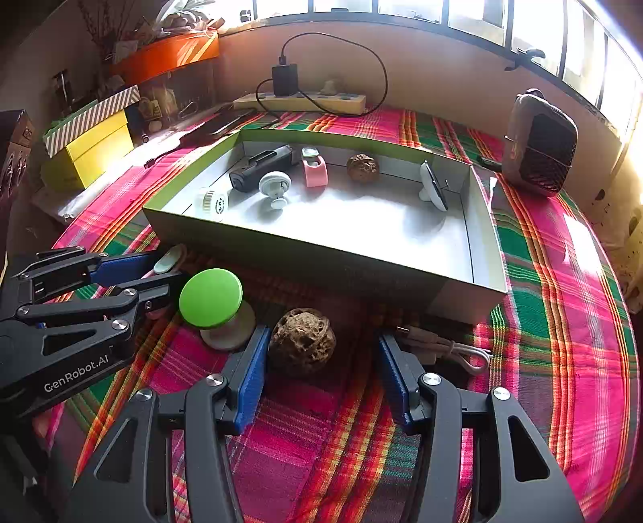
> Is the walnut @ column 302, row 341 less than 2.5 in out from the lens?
No
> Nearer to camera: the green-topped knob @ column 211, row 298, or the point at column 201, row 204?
The green-topped knob @ column 211, row 298
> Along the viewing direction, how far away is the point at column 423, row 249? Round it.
16 cm
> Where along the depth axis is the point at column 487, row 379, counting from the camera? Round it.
11 cm
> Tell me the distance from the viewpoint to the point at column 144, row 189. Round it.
23 cm
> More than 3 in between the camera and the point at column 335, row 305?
Yes
